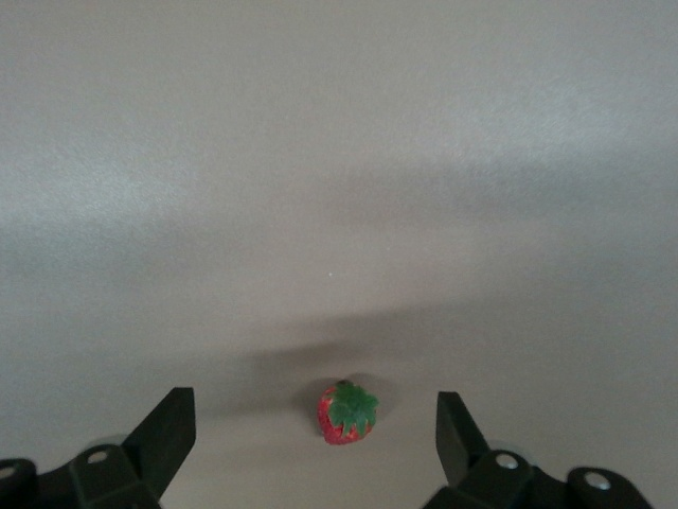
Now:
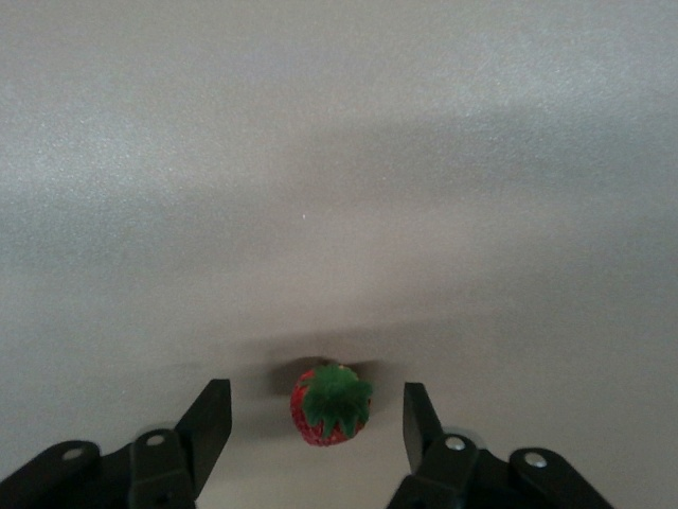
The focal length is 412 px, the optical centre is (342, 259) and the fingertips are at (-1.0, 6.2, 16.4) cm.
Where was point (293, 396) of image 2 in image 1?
[320, 404]
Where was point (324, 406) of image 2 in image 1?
[344, 411]
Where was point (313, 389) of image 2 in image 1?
[336, 400]
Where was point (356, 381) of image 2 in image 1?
[368, 390]
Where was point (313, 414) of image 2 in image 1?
[336, 418]
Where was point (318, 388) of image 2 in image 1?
[339, 399]
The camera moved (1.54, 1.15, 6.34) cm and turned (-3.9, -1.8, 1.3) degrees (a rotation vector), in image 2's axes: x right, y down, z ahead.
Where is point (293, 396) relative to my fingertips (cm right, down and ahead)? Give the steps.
In image 1: (320, 404)
Lens distortion: small
Without the rotation = (320, 404) rotated by (3.9, 1.8, -1.3) degrees = (336, 373)
Disparity in x = 336 - 293 = 43 px
Pixels from centre = 336 - 342 = -6 px
Depth = (focal length * move right - pixels from centre * move ahead) / disparity = (412 * 1.54 - (-6) * 6.34) / 43 = (634.48 - (-38.04)) / 43 = 672.52 / 43 = 15.6 cm
Right of the camera = (x - centre x) * depth / focal length = (293 - 342) * 15.6 / 412 = -1.9 cm
Down from the camera = (y - centre y) * depth / focal length = (396 - 259) * 15.6 / 412 = 5.2 cm
Offset = (right, down, depth) - fingertips = (-1.9, 5.2, 15.6) - (-1.0, 6.2, 16.4) = (-0.9, -1.0, -0.8) cm
Between the fingers? maybe
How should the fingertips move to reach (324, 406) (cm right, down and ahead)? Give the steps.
In image 1: (344, 411)
Lens distortion: small
Without the rotation = (344, 411) rotated by (3.9, 1.8, -1.3) degrees = (360, 380)
Disparity in x = 360 - 324 = 36 px
Pixels from centre = 360 - 342 = 18 px
Depth = (focal length * move right - pixels from centre * move ahead) / disparity = (412 * 1.54 - 18 * 6.34) / 36 = (634.48 - 114.12) / 36 = 520.36 / 36 = 14.5 cm
Right of the camera = (x - centre x) * depth / focal length = (324 - 342) * 14.5 / 412 = -0.6 cm
Down from the camera = (y - centre y) * depth / focal length = (406 - 259) * 14.5 / 412 = 5.2 cm
Offset = (right, down, depth) - fingertips = (-0.6, 5.2, 14.5) - (-1.0, 6.2, 16.4) = (0.4, -1.0, -1.9) cm
Between the fingers? maybe
